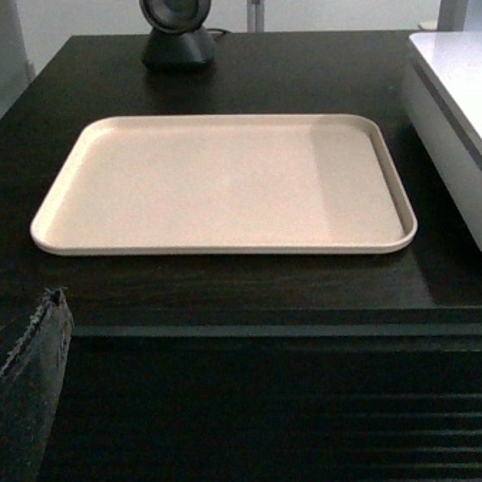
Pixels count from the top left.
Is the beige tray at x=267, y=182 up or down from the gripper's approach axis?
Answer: Down.
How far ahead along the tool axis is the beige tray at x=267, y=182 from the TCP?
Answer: 365 millimetres.
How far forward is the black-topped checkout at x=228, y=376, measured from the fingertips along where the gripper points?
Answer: 199 millimetres.
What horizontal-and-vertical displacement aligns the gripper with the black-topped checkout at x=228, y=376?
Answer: Left by 19 millimetres and down by 262 millimetres.
